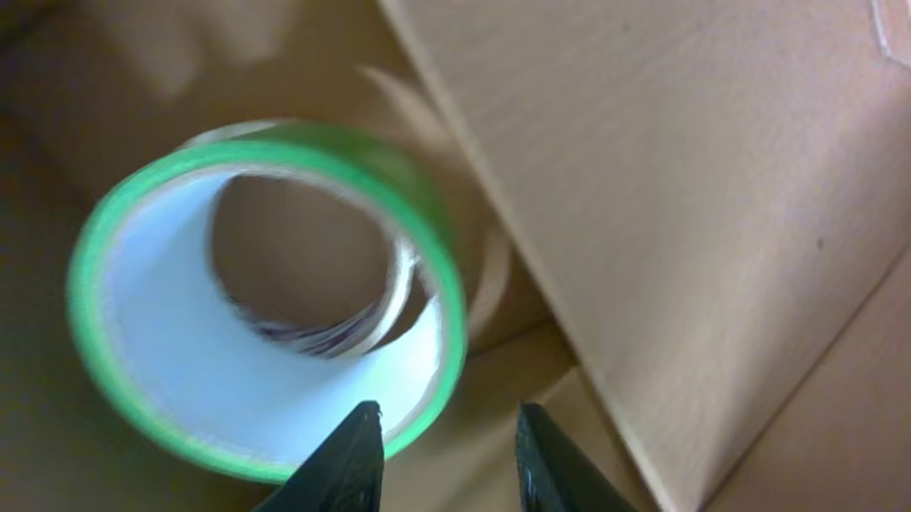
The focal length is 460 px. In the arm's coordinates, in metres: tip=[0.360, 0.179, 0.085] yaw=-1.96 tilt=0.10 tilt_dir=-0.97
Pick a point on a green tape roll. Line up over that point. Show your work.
Green tape roll: at (150, 317)
Spot straight below the gripper: (447, 375)
Gap right in the picture ≈ -0.080 m
Gap up in the picture ≈ 0.006 m
Picture right, in the arm's axes = (cos(yaw), sin(yaw)) = (cos(-1.96), sin(-1.96)) = (-0.379, -0.925)
Picture up, in the arm's axes = (-sin(yaw), cos(yaw)) = (0.925, -0.379)
Move = gap right × picture right + gap up × picture up = -0.080 × (-0.379, -0.925) + 0.006 × (0.925, -0.379) = (0.036, 0.072) m
Target = tip + move = (0.360, 0.179) + (0.036, 0.072) = (0.396, 0.251) m
Length of the move = √(0.036² + 0.072²) = 0.080 m
Already lined up (within 0.02 m)? 0.080 ≥ 0.02, so no
